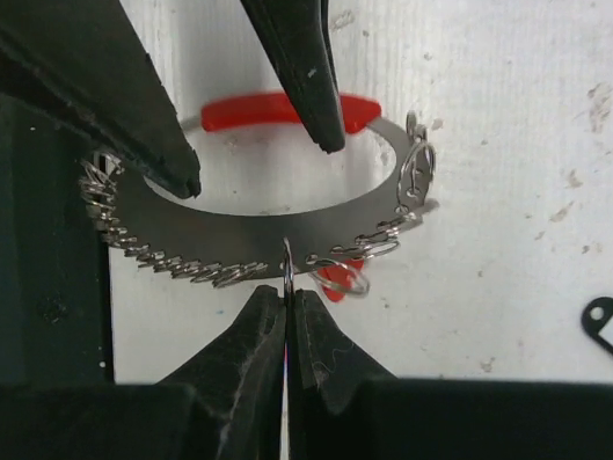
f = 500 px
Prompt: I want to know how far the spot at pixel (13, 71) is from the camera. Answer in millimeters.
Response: 85 mm

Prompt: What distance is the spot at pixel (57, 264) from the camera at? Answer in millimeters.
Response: 234 mm

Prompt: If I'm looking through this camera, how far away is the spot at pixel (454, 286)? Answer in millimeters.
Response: 237 mm

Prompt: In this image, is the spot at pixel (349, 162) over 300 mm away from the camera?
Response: No

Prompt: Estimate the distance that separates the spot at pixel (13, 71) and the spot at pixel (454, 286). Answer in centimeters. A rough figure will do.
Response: 20 cm

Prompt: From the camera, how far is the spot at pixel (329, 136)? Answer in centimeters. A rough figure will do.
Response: 12 cm

